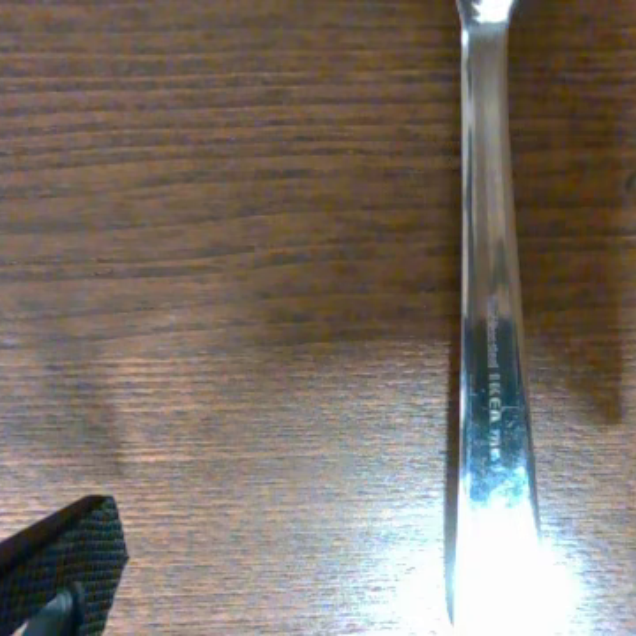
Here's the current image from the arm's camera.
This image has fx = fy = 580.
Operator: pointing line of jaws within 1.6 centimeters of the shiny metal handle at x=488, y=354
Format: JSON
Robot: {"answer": false}
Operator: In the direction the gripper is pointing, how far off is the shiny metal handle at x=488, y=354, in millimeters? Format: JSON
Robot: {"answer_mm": 20}
